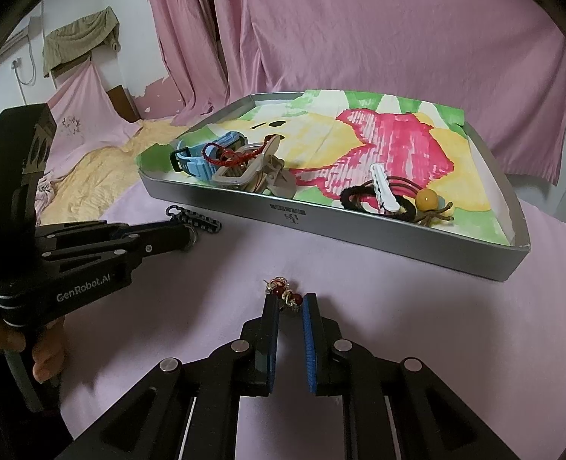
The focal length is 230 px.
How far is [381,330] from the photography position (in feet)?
0.357

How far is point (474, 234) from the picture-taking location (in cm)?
12.8

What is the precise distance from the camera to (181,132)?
1.319 meters

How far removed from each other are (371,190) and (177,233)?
151 millimetres

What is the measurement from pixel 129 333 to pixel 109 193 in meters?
1.080

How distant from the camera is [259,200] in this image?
0.149 meters

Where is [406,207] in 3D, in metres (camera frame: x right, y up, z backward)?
(0.086, 0.017, -0.145)

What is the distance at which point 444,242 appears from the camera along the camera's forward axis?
107 mm

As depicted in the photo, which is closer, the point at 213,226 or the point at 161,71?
the point at 213,226

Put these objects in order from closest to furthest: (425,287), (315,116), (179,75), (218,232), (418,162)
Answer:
(425,287), (218,232), (418,162), (315,116), (179,75)

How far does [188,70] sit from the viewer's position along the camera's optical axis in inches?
48.97

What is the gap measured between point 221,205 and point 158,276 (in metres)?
0.074

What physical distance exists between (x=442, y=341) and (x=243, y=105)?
39.5cm

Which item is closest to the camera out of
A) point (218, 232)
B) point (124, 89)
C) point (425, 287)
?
point (425, 287)

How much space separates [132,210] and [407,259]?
271mm

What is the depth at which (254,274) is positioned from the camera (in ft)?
0.478

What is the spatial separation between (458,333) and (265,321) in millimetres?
111

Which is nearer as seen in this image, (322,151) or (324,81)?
(322,151)

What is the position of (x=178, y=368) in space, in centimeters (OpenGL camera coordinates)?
(-3.4, -4.5, -6.0)

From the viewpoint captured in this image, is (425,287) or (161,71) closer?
(425,287)

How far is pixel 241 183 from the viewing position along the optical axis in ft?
0.522

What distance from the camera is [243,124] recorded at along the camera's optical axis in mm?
318

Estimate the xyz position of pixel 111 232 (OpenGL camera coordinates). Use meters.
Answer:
(-0.128, 0.000, -0.139)
